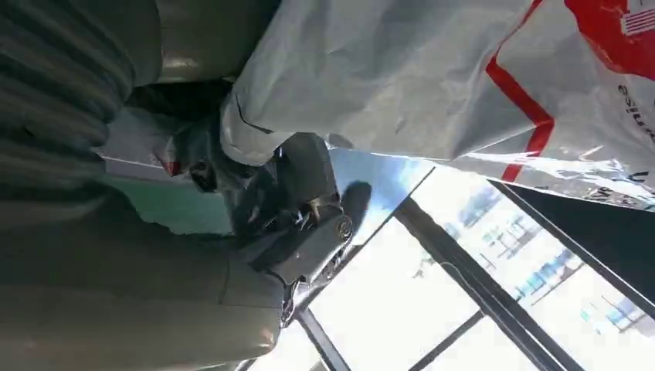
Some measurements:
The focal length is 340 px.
Query: Checking: how far is the spot at pixel (x=393, y=332) from my camera right now?
Result: Close to 2.51 m.
Query: Depth of the spot at pixel (x=431, y=299) from the viewer?
Result: 2.42 m.
Query: what is distance of the spot at pixel (x=478, y=353) to the camera
Result: Its depth is about 2.20 m.
Query: Could you tell me how far apart the spot at pixel (x=478, y=353) and the spot at pixel (x=393, y=332) really are?
Result: Close to 0.59 m.
